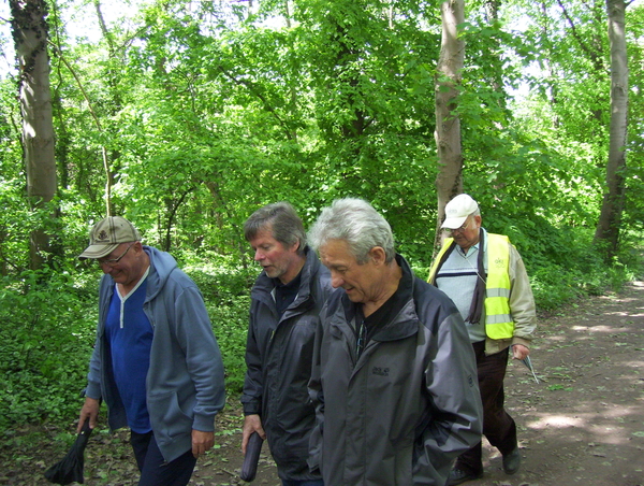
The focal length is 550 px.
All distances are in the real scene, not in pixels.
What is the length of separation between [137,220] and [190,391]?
7.62m

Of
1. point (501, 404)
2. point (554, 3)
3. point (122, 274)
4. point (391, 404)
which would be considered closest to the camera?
point (391, 404)

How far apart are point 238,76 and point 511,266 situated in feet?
30.2

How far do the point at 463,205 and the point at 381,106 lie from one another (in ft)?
24.9

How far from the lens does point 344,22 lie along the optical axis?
11.2 meters

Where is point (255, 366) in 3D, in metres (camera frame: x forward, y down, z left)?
(3.10, 0.70, 0.38)

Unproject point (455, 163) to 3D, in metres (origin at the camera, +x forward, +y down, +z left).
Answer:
(7.93, -1.15, -1.94)

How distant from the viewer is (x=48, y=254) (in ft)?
28.6

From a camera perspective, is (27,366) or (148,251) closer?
(148,251)

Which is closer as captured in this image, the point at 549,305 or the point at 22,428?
the point at 22,428

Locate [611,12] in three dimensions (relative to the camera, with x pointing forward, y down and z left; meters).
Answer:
(14.55, -6.15, -7.72)

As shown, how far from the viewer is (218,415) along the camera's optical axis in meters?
5.96

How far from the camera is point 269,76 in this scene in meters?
11.8

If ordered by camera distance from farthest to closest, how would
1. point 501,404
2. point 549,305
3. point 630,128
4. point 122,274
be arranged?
point 630,128
point 549,305
point 501,404
point 122,274

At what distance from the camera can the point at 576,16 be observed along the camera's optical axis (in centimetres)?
2116

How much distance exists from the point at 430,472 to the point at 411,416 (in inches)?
8.2

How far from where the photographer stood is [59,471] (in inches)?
123

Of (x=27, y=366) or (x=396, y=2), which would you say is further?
(x=396, y=2)

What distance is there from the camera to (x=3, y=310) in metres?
5.94

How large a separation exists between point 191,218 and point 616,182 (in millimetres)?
11331

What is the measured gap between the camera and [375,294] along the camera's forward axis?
220 cm

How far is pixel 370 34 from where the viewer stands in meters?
11.6

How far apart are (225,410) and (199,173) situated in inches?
192
